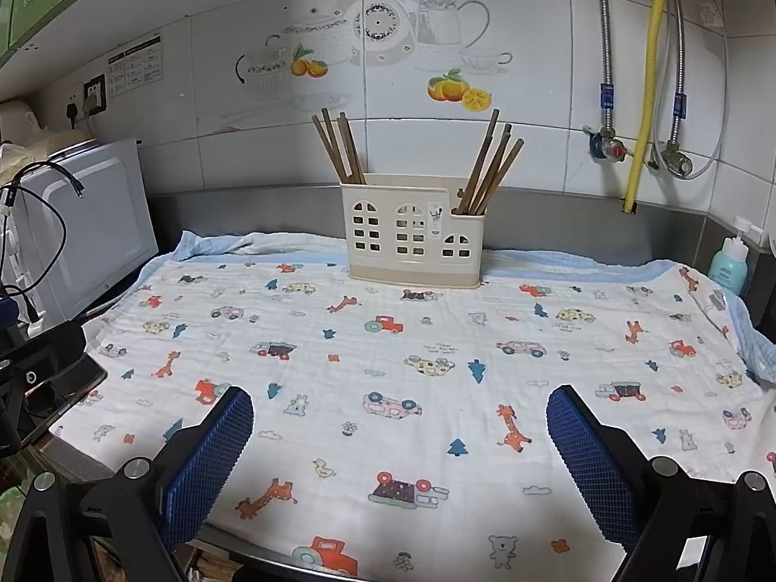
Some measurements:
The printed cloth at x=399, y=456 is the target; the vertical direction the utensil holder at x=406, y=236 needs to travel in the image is down.
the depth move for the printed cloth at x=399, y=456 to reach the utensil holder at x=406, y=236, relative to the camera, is farther
